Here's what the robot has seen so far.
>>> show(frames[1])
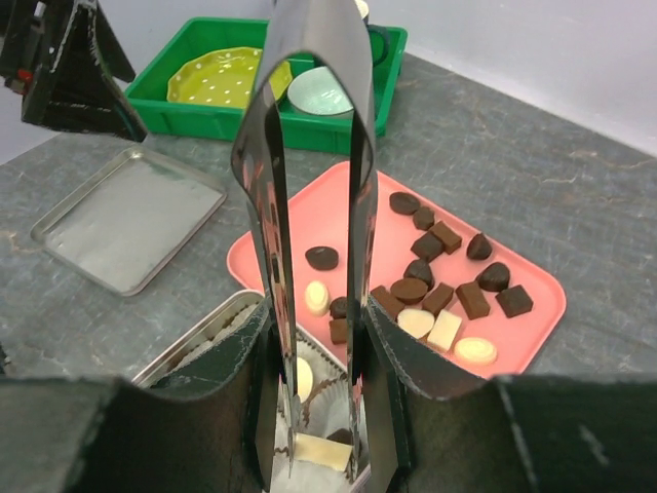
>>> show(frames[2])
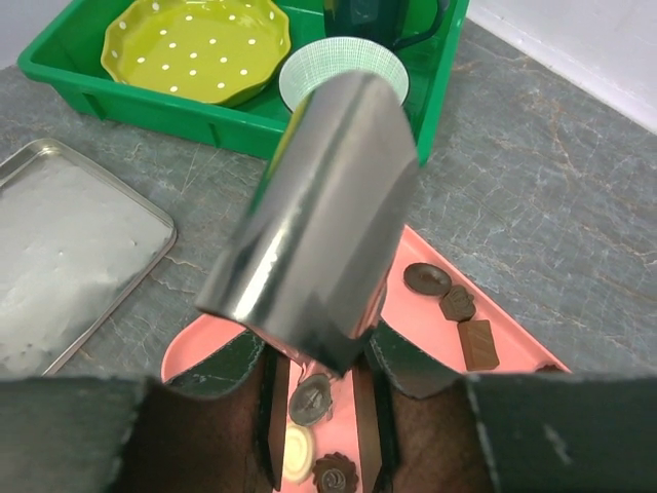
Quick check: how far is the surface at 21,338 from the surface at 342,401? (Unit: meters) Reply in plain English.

They're about 0.25m apart.

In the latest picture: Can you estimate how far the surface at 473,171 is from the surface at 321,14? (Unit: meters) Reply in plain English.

My estimate is 0.26m.

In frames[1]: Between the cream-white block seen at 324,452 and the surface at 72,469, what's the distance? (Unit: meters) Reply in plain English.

~0.25m

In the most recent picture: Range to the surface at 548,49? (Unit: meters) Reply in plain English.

Somewhere near 0.44m.

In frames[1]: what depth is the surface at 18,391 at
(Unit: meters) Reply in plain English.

It's roughly 0.03m from the lens.

